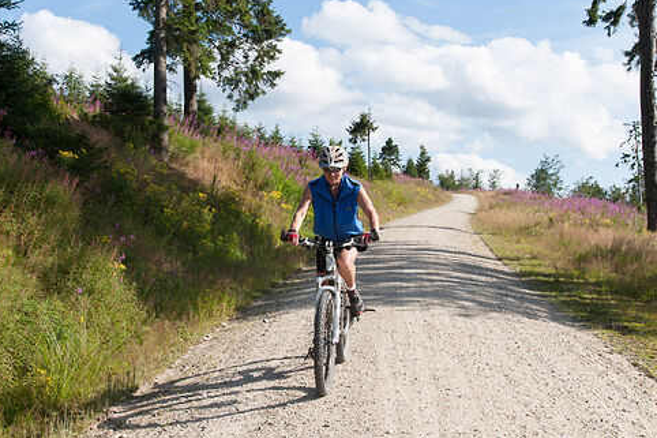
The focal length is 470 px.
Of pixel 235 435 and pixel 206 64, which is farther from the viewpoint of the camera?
pixel 206 64

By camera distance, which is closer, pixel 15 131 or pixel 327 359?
pixel 327 359

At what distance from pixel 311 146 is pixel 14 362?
2556 cm

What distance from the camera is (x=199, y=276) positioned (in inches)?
317

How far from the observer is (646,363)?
5.48 meters

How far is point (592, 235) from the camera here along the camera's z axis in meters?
13.8

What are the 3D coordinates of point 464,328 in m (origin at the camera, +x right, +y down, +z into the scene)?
(1.83, 1.47, 6.54)

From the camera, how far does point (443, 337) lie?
611cm

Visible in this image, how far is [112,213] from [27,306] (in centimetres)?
350

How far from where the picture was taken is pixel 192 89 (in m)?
18.0

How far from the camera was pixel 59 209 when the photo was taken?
644 cm

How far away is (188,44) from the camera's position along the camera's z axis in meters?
11.7

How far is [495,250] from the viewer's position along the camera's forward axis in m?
14.4

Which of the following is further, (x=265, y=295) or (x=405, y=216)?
(x=405, y=216)

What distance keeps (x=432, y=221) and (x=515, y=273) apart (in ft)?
41.5

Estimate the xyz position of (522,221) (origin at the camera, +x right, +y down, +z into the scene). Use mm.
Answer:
(7829, 107, 19623)

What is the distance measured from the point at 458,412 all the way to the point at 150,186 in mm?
7402

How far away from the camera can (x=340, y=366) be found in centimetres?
522

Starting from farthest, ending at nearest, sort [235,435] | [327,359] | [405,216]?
1. [405,216]
2. [327,359]
3. [235,435]

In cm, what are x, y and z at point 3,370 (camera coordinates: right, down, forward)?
(-284, 132, 400)

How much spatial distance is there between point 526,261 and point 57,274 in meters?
10.9

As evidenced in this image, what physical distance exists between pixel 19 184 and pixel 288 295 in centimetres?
460

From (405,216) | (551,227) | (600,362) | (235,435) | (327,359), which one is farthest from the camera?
(405,216)
